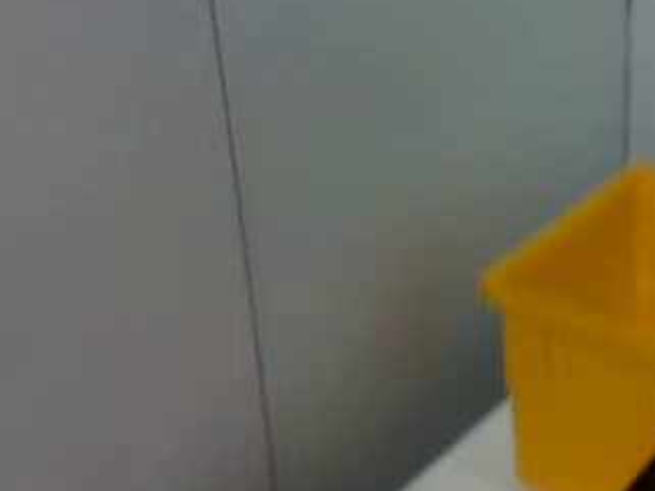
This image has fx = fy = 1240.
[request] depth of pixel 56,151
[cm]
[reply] Approximately 47.1 cm.
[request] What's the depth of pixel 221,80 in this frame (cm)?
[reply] 53.3 cm from the camera.
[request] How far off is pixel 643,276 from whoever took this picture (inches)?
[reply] Looks like 25.5 in.
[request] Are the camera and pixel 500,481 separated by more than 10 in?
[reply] Yes.
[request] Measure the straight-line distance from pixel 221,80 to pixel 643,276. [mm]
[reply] About 256 mm, straight-line.
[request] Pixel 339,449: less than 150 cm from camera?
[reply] Yes.
